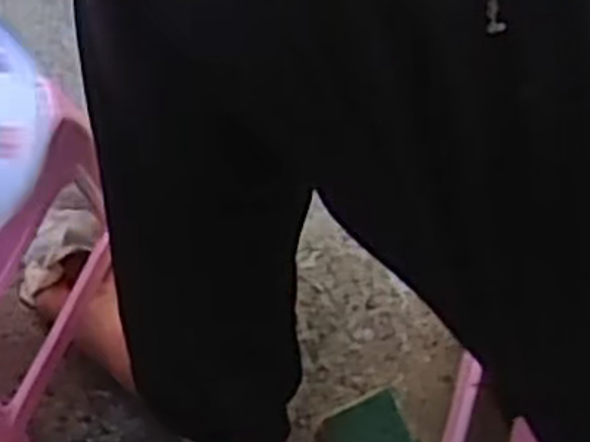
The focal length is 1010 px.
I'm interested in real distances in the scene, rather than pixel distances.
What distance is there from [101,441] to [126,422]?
2.6 centimetres

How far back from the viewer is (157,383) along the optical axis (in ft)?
2.714

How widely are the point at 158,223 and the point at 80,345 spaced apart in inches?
6.19

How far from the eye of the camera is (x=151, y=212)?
0.785 m

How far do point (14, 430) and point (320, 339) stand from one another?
0.275 m

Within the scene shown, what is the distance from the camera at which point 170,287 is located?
0.812 metres

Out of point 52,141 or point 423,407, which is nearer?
point 52,141

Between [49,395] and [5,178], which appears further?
[49,395]

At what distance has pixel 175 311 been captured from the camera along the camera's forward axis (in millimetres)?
818

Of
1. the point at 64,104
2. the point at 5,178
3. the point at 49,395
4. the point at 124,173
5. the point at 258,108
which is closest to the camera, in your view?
the point at 5,178

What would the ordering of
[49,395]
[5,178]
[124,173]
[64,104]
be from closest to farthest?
1. [5,178]
2. [64,104]
3. [124,173]
4. [49,395]

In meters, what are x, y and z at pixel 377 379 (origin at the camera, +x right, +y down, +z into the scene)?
(0.074, 0.141, 0.905)

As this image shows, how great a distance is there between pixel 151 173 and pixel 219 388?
192 millimetres

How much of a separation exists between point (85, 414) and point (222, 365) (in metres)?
0.135

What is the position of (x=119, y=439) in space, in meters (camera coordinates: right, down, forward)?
(-0.152, 0.188, 0.870)

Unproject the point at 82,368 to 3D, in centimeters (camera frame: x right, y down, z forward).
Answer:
(-18.5, 12.8, 87.4)

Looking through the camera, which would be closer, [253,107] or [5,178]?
[5,178]

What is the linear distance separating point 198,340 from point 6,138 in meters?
0.611

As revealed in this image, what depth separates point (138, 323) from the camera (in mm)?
815

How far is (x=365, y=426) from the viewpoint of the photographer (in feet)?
2.855

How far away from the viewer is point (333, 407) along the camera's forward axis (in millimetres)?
894

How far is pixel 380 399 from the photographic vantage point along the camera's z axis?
0.881 m

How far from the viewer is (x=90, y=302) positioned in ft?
2.825
